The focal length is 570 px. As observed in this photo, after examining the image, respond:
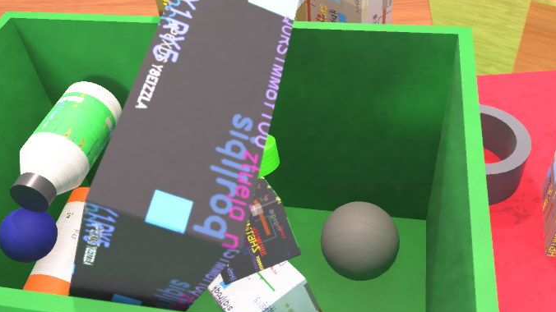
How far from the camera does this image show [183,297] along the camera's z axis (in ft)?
0.877

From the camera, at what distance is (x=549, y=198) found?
538 millimetres

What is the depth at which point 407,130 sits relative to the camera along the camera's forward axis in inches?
18.90

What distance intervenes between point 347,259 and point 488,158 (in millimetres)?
235

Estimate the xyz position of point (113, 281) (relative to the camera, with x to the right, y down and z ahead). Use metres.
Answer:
(-0.077, 0.059, 0.265)

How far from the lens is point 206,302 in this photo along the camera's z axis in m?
0.515

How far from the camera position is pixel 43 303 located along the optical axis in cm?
27.5

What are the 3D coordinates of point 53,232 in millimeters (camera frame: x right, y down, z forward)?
(-173, 59, 436)

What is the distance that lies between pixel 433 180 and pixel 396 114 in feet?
0.264

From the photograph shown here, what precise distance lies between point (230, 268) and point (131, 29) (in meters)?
0.227

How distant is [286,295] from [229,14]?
6.43 inches

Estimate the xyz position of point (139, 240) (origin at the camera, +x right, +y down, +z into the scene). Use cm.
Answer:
(-5.3, 3.3, 21.8)

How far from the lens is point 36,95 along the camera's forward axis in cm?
51.5

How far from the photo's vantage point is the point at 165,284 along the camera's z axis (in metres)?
0.256

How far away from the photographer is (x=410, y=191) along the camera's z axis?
534 millimetres

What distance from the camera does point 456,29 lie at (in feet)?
1.343
